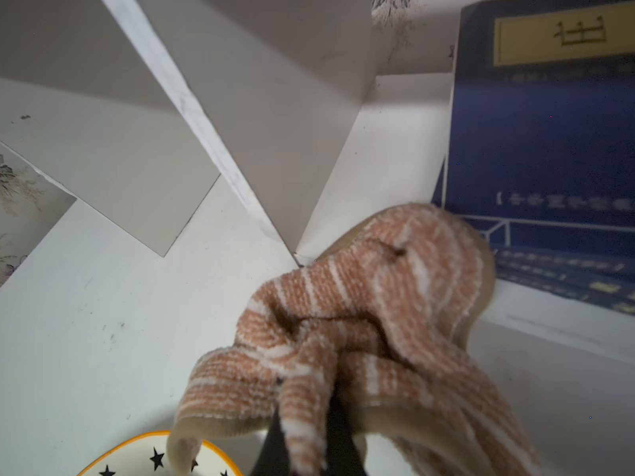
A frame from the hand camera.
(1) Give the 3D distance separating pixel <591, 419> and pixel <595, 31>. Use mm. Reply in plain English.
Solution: In the real scene, pixel <591, 419> and pixel <595, 31> are separated by 200 mm, point to point.
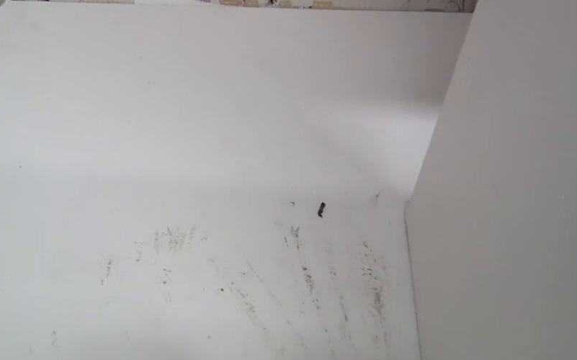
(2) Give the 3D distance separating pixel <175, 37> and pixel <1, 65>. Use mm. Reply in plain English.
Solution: In the real scene, pixel <175, 37> and pixel <1, 65> are separated by 130 mm, point to point.
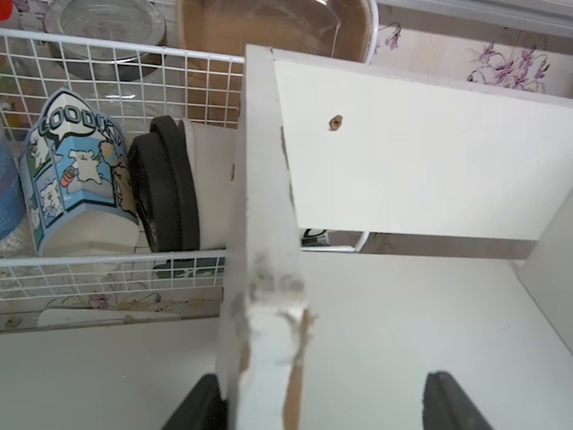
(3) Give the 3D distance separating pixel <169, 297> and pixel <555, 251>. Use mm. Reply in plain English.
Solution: In the real scene, pixel <169, 297> and pixel <555, 251> are separated by 441 mm, point to point.
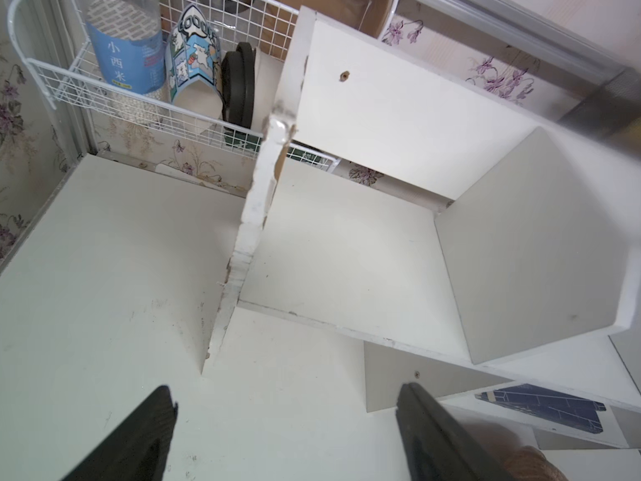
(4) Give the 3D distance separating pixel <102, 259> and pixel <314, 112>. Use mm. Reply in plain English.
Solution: In the real scene, pixel <102, 259> and pixel <314, 112> are separated by 376 mm, point to point.
